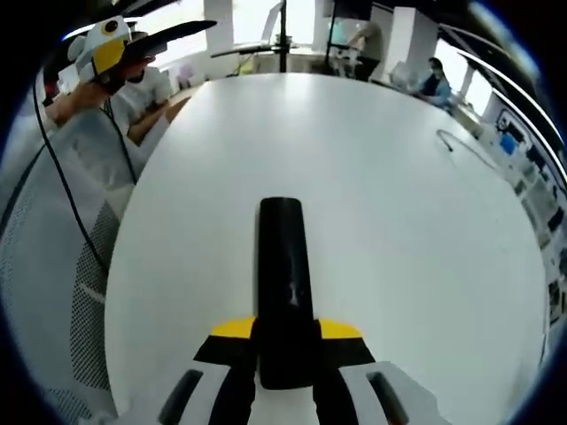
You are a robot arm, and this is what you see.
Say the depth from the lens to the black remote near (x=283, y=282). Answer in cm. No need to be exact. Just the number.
12

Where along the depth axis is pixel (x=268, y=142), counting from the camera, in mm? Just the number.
237

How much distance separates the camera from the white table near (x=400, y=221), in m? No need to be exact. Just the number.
0.17

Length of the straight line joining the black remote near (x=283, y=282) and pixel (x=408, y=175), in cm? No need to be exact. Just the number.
23

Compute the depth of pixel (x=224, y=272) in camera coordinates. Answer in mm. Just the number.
144

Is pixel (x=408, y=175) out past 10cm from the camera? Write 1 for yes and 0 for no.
1

